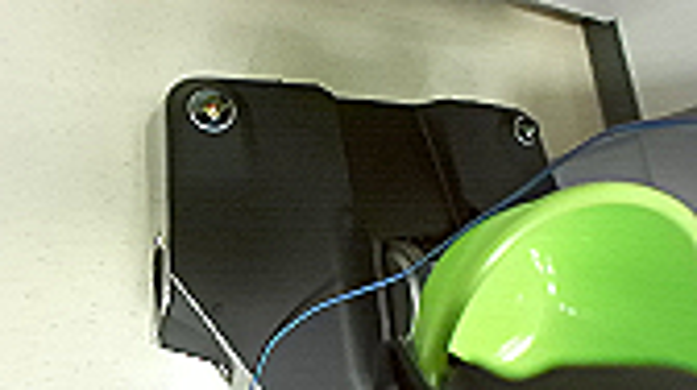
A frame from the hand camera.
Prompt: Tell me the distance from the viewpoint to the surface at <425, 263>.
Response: about 40.1cm

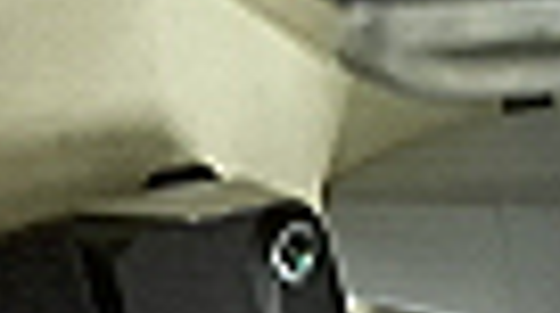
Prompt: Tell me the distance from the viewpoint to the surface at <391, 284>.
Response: about 107.1cm

